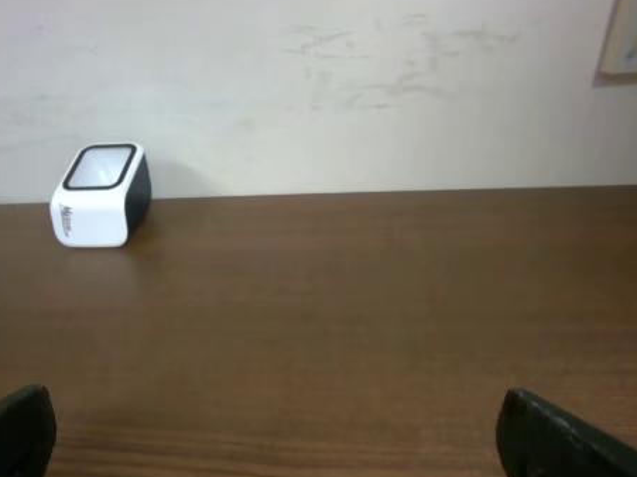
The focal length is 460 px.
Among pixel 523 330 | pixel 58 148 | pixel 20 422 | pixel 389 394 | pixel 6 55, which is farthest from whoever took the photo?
pixel 58 148

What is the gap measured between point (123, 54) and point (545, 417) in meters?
0.596

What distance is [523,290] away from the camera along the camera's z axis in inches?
16.68

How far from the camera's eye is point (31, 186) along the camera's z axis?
624 mm

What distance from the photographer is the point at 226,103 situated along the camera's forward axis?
1.880 ft

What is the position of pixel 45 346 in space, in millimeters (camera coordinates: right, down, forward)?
(-230, 91, 364)

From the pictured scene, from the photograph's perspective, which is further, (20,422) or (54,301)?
(54,301)

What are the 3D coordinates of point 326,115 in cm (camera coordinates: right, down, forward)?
(0.9, -15.5, 58.1)

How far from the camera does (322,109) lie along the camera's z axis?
577mm

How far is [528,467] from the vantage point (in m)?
0.087

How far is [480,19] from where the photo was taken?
1.742ft

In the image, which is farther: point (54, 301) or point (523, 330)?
point (54, 301)

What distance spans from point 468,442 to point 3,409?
0.274m

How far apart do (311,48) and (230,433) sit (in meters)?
0.435

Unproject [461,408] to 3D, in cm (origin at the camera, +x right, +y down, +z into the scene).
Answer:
(9.3, 11.2, 30.9)

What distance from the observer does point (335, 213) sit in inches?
22.59

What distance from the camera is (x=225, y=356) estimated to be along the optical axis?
1.157 ft

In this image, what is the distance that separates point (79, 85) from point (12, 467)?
0.594 m

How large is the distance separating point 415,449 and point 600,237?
0.349 meters

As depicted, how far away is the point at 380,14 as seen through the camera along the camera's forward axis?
527 mm

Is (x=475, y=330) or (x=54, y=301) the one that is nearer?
(x=475, y=330)

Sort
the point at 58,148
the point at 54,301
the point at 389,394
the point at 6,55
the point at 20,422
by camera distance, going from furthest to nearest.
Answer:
the point at 58,148
the point at 6,55
the point at 54,301
the point at 389,394
the point at 20,422

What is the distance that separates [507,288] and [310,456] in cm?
24.5
